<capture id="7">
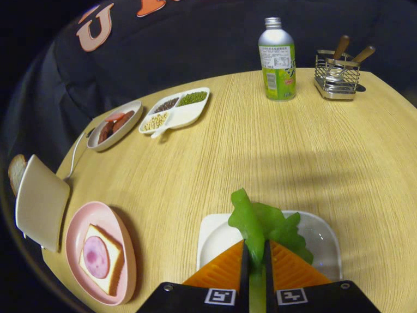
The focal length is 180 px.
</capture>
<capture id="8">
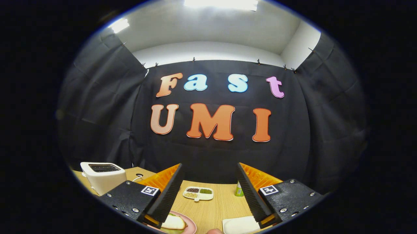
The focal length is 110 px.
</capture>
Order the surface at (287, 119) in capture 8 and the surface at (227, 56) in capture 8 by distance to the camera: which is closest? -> The surface at (287, 119) in capture 8
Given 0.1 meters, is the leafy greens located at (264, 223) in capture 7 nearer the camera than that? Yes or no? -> No
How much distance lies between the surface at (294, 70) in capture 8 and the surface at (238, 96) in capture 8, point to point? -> ~1.008 meters
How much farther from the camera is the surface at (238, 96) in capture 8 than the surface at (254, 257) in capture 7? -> 0.786 meters
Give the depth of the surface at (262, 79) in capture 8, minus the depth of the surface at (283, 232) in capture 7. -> 0.802 meters
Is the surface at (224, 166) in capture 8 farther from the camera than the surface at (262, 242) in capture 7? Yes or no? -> Yes
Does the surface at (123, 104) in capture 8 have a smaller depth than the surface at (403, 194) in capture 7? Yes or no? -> No
